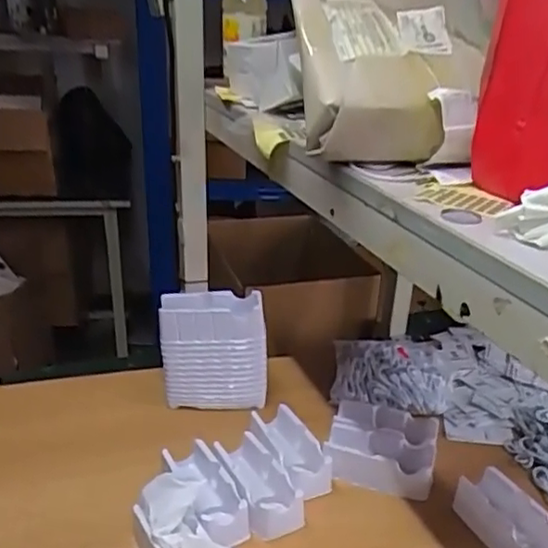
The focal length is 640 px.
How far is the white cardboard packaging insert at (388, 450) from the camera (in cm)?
100.1
